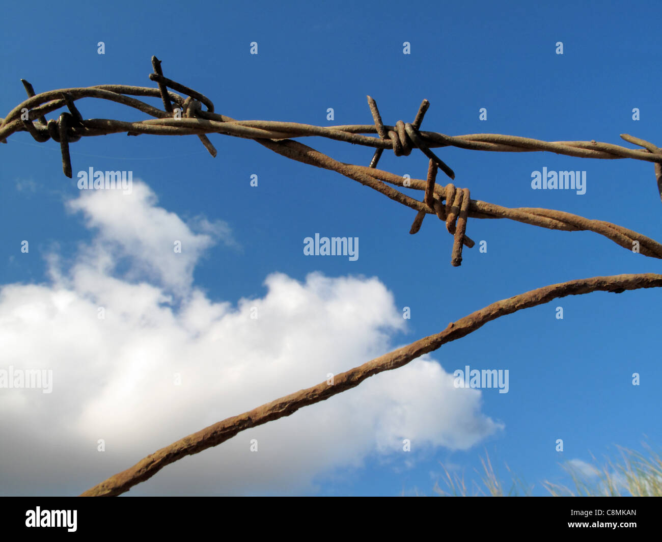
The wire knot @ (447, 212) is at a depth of 25 cm.
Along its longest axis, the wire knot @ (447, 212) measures 4 cm.
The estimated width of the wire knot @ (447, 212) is 2 cm.
